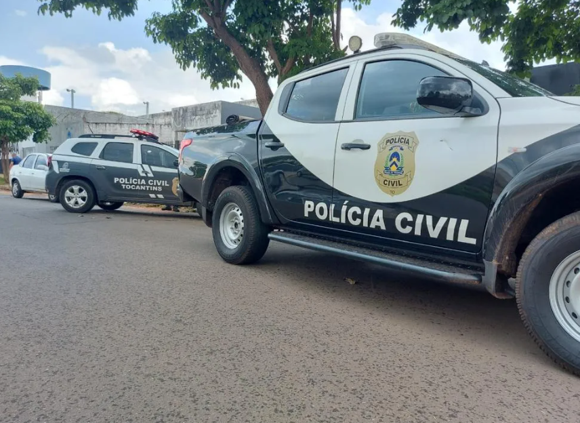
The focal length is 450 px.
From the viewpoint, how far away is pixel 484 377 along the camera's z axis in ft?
8.10

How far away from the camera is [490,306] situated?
378cm

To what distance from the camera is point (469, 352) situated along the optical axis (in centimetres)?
281

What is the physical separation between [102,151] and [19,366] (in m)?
8.26

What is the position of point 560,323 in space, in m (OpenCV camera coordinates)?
(1.50, 0.62, 2.49)

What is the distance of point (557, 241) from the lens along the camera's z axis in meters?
2.47

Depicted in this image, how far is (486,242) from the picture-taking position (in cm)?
279

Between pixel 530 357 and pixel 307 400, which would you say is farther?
pixel 530 357

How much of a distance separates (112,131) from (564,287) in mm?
25796

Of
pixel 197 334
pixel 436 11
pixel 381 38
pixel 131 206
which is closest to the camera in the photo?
pixel 197 334

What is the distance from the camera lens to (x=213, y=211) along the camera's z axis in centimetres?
520

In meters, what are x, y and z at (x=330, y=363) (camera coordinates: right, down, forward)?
(0.24, 0.88, 2.60)

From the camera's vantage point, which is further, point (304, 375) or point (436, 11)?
point (436, 11)

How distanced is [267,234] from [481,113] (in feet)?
8.05

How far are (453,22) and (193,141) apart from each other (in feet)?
13.5

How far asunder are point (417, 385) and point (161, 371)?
139cm

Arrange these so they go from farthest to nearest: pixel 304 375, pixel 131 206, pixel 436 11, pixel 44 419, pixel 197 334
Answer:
pixel 131 206 → pixel 436 11 → pixel 197 334 → pixel 304 375 → pixel 44 419

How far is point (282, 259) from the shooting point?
214 inches

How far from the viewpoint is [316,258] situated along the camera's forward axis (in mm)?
5531

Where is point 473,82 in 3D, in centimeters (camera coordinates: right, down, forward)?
(125, -88, 306)

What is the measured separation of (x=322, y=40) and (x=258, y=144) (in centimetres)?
664

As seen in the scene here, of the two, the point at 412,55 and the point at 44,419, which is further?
the point at 412,55

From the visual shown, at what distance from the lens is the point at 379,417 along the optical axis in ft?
6.77
